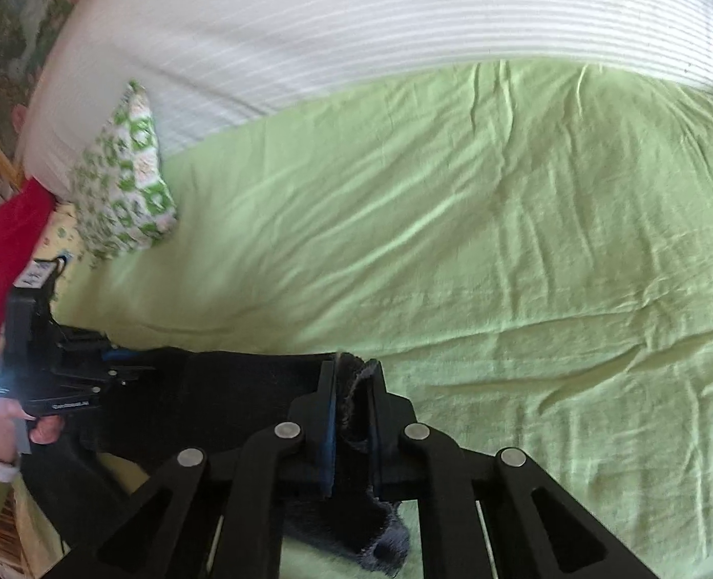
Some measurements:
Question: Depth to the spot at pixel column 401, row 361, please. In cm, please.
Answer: 15.8 cm from the camera.

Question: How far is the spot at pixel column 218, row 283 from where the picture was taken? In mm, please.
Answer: 286 mm, roughly.

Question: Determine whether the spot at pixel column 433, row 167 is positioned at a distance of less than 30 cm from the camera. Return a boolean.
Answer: true

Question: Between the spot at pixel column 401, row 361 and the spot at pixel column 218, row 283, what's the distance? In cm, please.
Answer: Best guess: 20.7 cm.

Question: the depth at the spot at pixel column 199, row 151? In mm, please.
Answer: 355 mm.

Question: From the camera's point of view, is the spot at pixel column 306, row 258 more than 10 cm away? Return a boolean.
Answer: true

